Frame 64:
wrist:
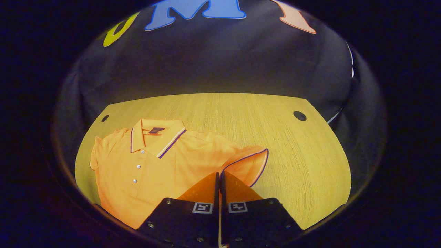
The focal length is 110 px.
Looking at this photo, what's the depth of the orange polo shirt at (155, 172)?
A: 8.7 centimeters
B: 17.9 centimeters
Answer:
B
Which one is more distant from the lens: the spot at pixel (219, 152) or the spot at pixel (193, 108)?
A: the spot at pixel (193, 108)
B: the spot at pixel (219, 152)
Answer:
A
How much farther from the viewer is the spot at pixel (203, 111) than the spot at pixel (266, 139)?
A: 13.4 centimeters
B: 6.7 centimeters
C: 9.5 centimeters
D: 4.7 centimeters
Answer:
C
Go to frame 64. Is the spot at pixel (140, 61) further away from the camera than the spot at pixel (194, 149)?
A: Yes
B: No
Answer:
A
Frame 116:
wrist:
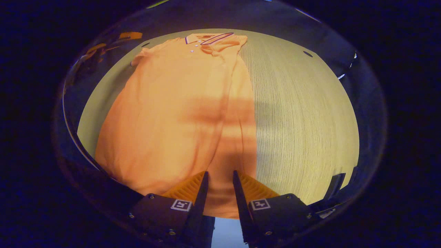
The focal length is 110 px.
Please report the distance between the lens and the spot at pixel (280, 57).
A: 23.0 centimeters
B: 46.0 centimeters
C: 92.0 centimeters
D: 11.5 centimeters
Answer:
A
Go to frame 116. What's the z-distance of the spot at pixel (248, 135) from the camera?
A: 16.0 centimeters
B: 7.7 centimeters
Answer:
A
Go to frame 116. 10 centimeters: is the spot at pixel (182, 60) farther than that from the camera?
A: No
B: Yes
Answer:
B
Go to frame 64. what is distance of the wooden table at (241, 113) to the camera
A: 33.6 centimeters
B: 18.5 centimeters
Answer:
A
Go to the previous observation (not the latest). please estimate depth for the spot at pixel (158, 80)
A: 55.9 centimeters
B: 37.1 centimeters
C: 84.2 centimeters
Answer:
B
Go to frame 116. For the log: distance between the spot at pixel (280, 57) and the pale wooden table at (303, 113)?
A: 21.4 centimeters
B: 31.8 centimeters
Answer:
A
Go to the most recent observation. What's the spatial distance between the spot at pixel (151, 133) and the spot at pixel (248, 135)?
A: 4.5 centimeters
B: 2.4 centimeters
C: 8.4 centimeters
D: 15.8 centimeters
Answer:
D
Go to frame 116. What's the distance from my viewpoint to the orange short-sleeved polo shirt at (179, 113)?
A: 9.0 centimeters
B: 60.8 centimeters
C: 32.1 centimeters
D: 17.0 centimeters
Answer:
D
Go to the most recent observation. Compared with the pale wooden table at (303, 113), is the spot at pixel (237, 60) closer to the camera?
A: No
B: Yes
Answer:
A
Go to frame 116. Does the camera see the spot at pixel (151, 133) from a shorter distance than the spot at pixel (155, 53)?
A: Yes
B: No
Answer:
A
